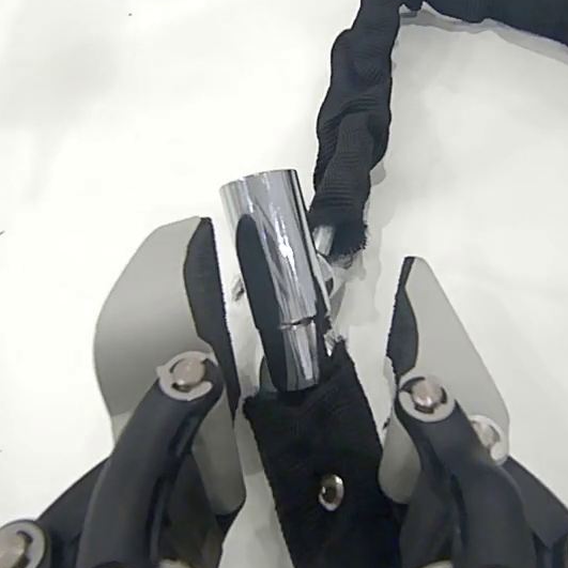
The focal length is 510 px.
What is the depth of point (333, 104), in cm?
15.9
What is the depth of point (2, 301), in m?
0.165
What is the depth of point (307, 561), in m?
0.103
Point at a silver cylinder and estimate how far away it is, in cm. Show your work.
Location: (281, 270)
Edge pixels: (256, 174), (311, 385)
Apparent span = √((311 − 256)² + (385 − 174)²) = 218 px
Real span ≈ 4.6 cm
Distance = focal length × real span ÷ apparent span = 510 × 4.6 ÷ 218 = 10.8 cm
